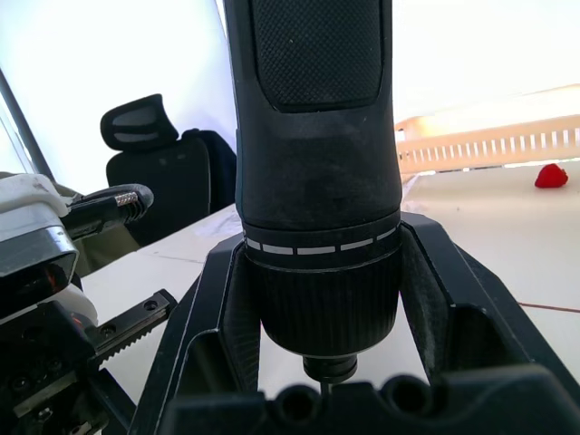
Seen from the camera, the spot at pixel <249, 116> lies at a depth of 7 cm.
The spot at pixel <220, 332> sits 6 cm from the camera.
From the viewpoint of this photo, the spot at pixel <516, 307> is 6 cm away.
The range from the camera to the spot at pixel <345, 197> is 7 cm.
The distance from the camera to the spot at pixel <351, 372> is 10 cm.
From the lens, the spot at pixel <340, 111> is about 7 cm away.
